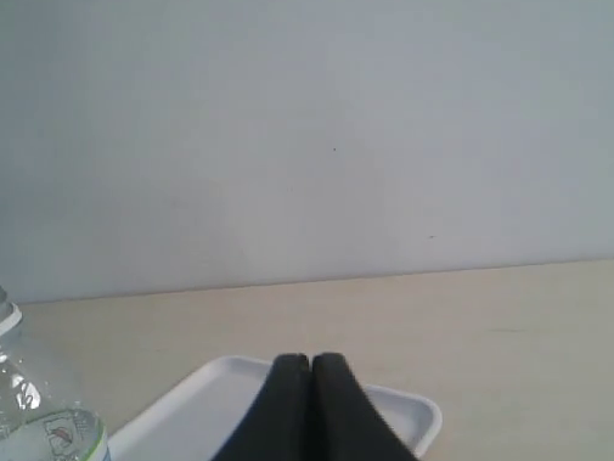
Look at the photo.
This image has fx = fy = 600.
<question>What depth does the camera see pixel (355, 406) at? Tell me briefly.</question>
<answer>Maybe 9 centimeters.</answer>
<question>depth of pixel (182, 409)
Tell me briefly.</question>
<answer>About 55 centimeters from the camera.</answer>
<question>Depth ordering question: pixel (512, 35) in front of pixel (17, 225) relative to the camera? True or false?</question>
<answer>True</answer>
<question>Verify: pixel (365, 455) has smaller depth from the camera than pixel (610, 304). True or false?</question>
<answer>True</answer>
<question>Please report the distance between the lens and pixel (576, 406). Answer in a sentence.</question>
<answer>That's 44 centimeters.</answer>
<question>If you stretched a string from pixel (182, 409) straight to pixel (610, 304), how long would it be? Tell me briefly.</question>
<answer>Just about 41 centimeters.</answer>
